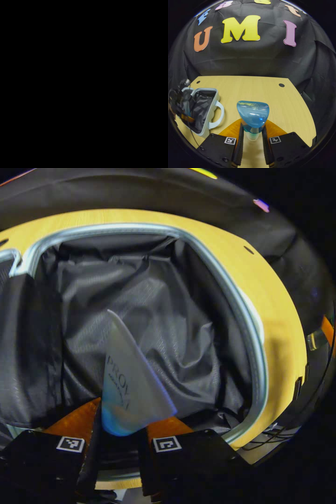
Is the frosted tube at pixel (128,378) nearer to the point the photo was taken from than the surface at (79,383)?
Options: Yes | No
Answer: Yes
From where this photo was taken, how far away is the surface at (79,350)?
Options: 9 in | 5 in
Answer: 5 in
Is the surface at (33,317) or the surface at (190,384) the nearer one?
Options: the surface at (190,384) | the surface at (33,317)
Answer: the surface at (33,317)
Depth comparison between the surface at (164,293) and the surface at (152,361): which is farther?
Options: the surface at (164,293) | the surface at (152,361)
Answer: the surface at (164,293)
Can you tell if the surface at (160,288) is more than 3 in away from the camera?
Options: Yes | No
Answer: Yes
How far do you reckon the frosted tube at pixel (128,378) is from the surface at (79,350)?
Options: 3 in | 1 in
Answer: 3 in
